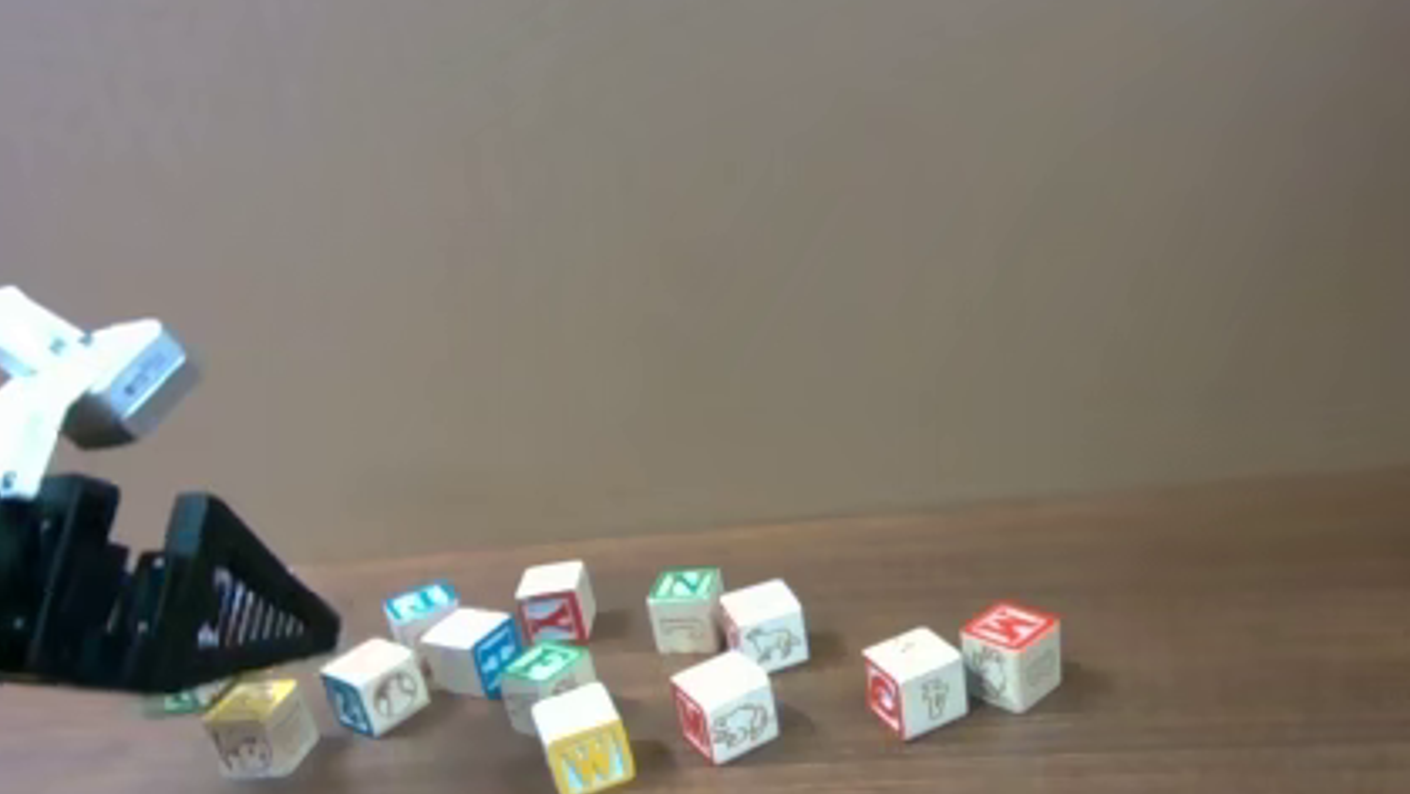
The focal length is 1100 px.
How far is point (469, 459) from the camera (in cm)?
63.9
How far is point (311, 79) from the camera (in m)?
0.551
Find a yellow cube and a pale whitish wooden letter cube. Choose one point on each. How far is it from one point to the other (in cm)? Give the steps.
Yellow cube: pixel (577, 718), depth ≈ 42.1 cm
Pale whitish wooden letter cube: pixel (913, 664), depth ≈ 43.0 cm
Difference across the image ≈ 13.2 cm
Depth difference = 43.0 - 42.1 = 0.9 cm
Distance = √(difference across the image² + depth difference²) = √(13.2² + 0.9²) = 13.2 cm
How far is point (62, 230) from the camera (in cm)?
59.1
